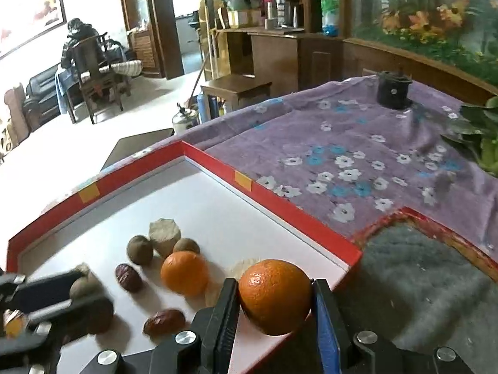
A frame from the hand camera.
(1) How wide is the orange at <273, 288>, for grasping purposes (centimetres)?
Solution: 3.0 cm
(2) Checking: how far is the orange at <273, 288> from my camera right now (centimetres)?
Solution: 10.5 cm
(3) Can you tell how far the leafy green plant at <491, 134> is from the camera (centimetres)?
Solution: 26.4 cm
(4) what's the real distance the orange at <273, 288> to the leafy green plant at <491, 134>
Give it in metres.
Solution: 0.380 m
